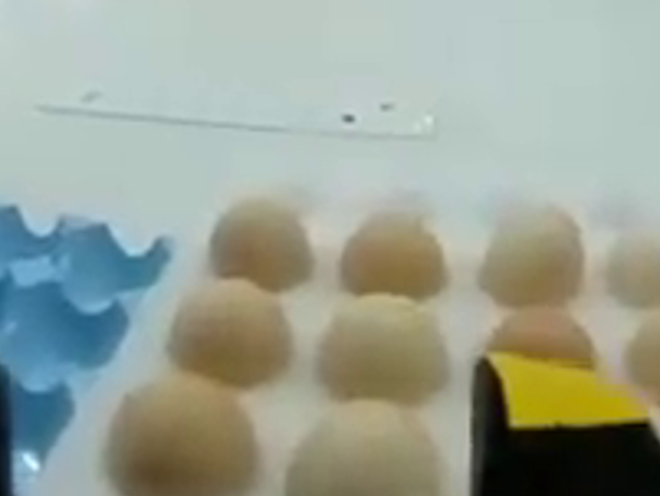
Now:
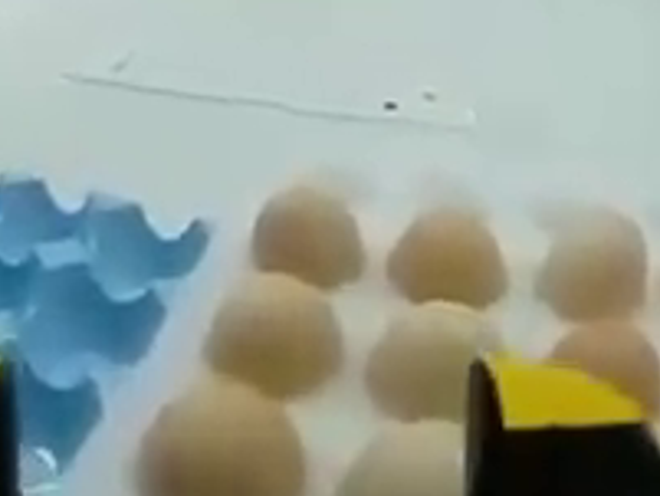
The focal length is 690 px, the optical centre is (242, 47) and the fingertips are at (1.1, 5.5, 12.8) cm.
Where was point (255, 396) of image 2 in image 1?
[213, 388]
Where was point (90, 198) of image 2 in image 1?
[61, 221]
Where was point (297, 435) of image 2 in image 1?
[249, 421]
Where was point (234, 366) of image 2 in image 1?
[194, 363]
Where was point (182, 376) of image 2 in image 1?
[146, 374]
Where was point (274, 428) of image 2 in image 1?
[228, 416]
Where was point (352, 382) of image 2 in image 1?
[301, 372]
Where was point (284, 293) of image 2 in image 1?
[238, 297]
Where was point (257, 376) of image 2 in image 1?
[214, 371]
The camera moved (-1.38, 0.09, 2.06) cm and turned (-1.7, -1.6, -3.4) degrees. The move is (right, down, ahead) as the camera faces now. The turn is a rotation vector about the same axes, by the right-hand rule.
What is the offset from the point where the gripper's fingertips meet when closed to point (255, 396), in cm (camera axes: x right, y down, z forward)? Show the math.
In image 1: (213, 388)
Lens distortion: too large to triangulate
Depth by eye ≈ 16.3 cm
Right of the camera ≈ 0.3 cm
Down from the camera ≈ 9.1 cm
Offset = (right, down, depth) − fingertips = (0.3, 9.1, 16.3) − (1.1, 5.5, 12.8) = (-0.8, 3.6, 3.5) cm
Would closing now pinch that exact spot? no
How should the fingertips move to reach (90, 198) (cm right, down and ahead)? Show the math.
In image 1: (61, 221)
Lens distortion: too large to triangulate
Depth by eye ≈ 28.4 cm
Right of the camera ≈ -6.5 cm
Down from the camera ≈ 6.4 cm
Offset = (right, down, depth) − fingertips = (-6.5, 6.4, 28.4) − (1.1, 5.5, 12.8) = (-7.6, 0.9, 15.6) cm
Would closing now pinch that exact spot? no
